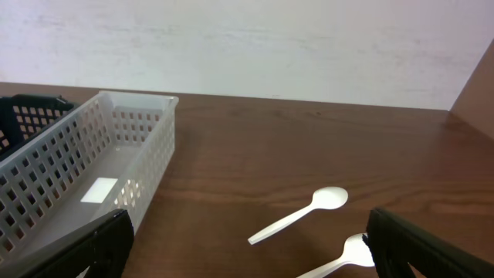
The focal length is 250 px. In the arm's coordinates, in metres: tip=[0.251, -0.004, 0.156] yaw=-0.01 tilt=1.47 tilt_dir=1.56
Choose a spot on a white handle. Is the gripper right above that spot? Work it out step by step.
White handle: at (283, 222)
Where the gripper would land: below the picture
Gap right in the picture ~ 0.054 m
Gap up in the picture ~ 0.147 m
Picture right, in the arm's axes = (cos(yaw), sin(yaw)) = (cos(-0.01), sin(-0.01)) = (1.000, -0.010)
Picture up, in the arm's axes = (-sin(yaw), cos(yaw)) = (0.010, 1.000)
Move = gap right * picture right + gap up * picture up = 0.054 * (1.000, -0.010) + 0.147 * (0.010, 1.000) = (0.055, 0.146) m
Goal = tip + move = (0.251, -0.004) + (0.055, 0.146) = (0.306, 0.142) m
Distance to move = sqrt(0.055**2 + 0.146**2) = 0.156 m
Lined up (within 0.02 m)? 0.156 >= 0.02, so no
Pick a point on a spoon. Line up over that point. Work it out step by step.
Spoon: at (329, 197)
Where the gripper would land: below the picture
Gap right in the picture ~ 0.122 m
Gap up in the picture ~ 0.192 m
Picture right, in the arm's axes = (cos(yaw), sin(yaw)) = (cos(-0.01), sin(-0.01)) = (1.000, -0.010)
Picture up, in the arm's axes = (-sin(yaw), cos(yaw)) = (0.010, 1.000)
Move = gap right * picture right + gap up * picture up = 0.122 * (1.000, -0.010) + 0.192 * (0.010, 1.000) = (0.124, 0.191) m
Goal = tip + move = (0.251, -0.004) + (0.124, 0.191) = (0.375, 0.187) m
Distance to move = sqrt(0.124**2 + 0.191**2) = 0.228 m
Lined up before moving (within 0.02 m)? 0.228 >= 0.02, so no
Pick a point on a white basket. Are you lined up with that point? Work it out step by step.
White basket: at (110, 141)
Where the gripper would land: below the picture
Gap right in the picture ~ -0.211 m
Gap up in the picture ~ 0.274 m
Picture right, in the arm's axes = (cos(yaw), sin(yaw)) = (cos(-0.01), sin(-0.01)) = (1.000, -0.010)
Picture up, in the arm's axes = (-sin(yaw), cos(yaw)) = (0.010, 1.000)
Move = gap right * picture right + gap up * picture up = -0.211 * (1.000, -0.010) + 0.274 * (0.010, 1.000) = (-0.208, 0.276) m
Goal = tip + move = (0.251, -0.004) + (-0.208, 0.276) = (0.043, 0.272) m
Distance to move = sqrt((-0.208)**2 + 0.276**2) = 0.346 m
Lined up (within 0.02 m)? 0.346 >= 0.02, so no
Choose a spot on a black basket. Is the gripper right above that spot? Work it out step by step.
Black basket: at (29, 112)
Where the gripper would land: below the picture
Gap right in the picture ~ -0.303 m
Gap up in the picture ~ 0.252 m
Picture right, in the arm's axes = (cos(yaw), sin(yaw)) = (cos(-0.01), sin(-0.01)) = (1.000, -0.010)
Picture up, in the arm's axes = (-sin(yaw), cos(yaw)) = (0.010, 1.000)
Move = gap right * picture right + gap up * picture up = -0.303 * (1.000, -0.010) + 0.252 * (0.010, 1.000) = (-0.300, 0.255) m
Goal = tip + move = (0.251, -0.004) + (-0.300, 0.255) = (-0.049, 0.251) m
Distance to move = sqrt((-0.300)**2 + 0.255**2) = 0.394 m
Lined up (within 0.02 m)? 0.394 >= 0.02, so no
